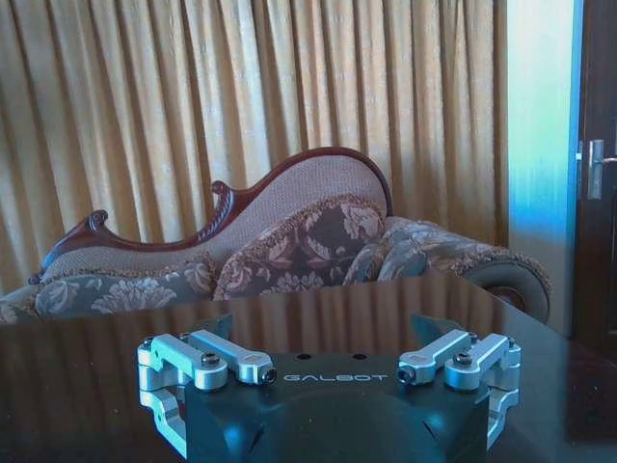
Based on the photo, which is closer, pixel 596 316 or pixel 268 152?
pixel 596 316

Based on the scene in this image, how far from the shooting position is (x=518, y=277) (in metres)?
1.010

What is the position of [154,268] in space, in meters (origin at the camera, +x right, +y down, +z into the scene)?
(-0.652, 0.152, 1.639)

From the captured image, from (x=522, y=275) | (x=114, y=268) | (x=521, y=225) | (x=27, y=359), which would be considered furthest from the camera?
(x=521, y=225)

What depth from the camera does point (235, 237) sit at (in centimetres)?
173.4

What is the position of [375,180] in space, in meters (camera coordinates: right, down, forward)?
(0.337, -0.251, 1.786)

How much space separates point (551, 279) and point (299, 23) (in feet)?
6.320

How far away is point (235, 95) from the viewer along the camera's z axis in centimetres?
218.6

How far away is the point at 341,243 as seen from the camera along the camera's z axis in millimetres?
1525

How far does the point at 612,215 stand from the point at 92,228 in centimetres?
224.8

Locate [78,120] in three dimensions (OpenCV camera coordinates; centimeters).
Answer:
(-128.3, -64.6, 212.3)

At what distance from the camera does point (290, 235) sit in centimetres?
153.7

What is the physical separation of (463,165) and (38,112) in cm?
256.2

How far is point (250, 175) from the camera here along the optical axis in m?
2.252

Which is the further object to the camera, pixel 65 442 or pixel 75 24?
pixel 75 24

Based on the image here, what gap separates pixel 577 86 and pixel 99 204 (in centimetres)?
245.4

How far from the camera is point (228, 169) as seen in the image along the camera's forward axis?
2.235 meters

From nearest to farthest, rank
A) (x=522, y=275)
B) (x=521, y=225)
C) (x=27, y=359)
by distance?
1. (x=27, y=359)
2. (x=522, y=275)
3. (x=521, y=225)

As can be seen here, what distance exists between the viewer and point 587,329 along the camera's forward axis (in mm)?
1638

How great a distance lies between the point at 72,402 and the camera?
0.378 m

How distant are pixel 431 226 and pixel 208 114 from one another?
142.4cm

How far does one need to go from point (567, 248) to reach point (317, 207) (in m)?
1.127

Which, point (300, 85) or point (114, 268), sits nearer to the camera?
point (114, 268)
